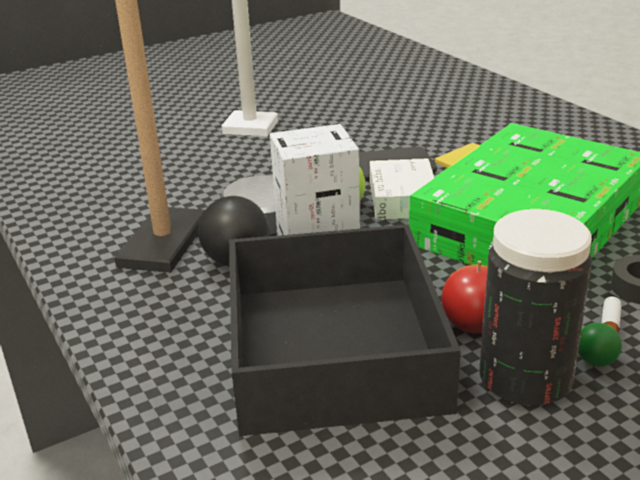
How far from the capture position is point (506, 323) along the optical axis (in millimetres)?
583

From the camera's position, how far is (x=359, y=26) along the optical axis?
1.520m

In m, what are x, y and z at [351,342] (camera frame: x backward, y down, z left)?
(-0.687, 0.087, -0.027)

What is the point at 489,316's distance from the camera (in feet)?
1.964

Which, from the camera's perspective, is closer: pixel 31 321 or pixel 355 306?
pixel 355 306

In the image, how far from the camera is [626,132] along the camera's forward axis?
1051 millimetres

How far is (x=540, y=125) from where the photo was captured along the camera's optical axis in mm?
1081

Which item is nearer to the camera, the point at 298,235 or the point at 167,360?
the point at 167,360

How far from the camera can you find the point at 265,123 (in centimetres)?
108.5

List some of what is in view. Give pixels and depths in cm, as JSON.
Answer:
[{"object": "ball", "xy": [599, 344], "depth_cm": 63.2}, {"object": "box", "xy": [396, 185], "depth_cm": 88.0}]

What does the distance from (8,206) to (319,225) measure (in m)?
0.396

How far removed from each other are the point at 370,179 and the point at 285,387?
1.349 feet

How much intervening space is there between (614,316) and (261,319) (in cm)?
30.4

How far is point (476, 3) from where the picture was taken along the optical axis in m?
4.708

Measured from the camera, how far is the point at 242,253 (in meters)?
0.733

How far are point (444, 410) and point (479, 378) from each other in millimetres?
53

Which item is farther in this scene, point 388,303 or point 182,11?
point 182,11

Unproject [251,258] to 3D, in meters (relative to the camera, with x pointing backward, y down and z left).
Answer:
(-0.737, 0.017, 0.062)
